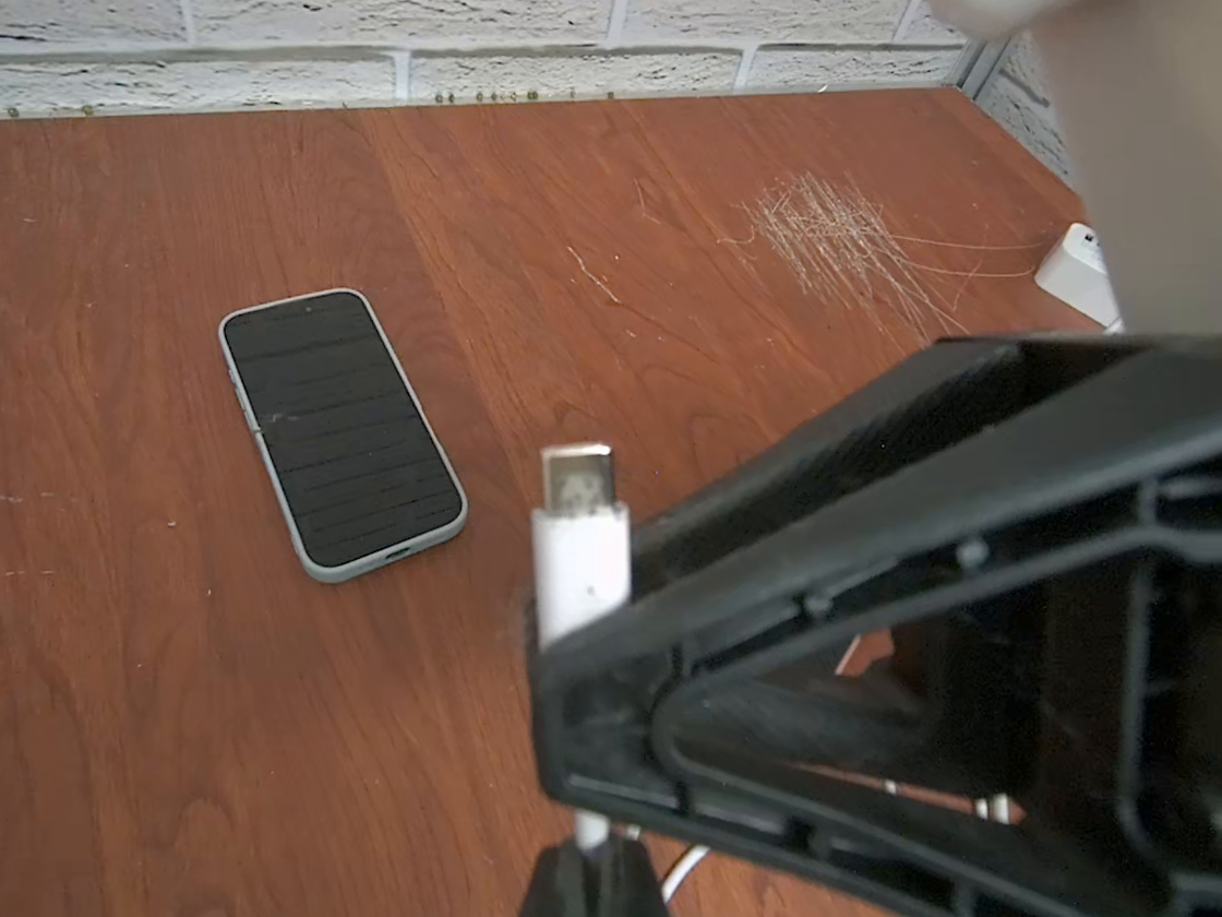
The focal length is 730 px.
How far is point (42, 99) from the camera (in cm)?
45.9
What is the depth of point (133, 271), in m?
0.380
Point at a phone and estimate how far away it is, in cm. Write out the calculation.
Location: (355, 460)
Opposite edges: (263, 456), (415, 397)
Size in pixels = √((415 − 263)² + (456 − 397)²) = 163 px
Real size ≈ 7.2 cm
Depth = focal length × real size ÷ size in pixels = 730 × 7.2 ÷ 163 = 32.2 cm
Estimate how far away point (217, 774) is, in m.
0.256
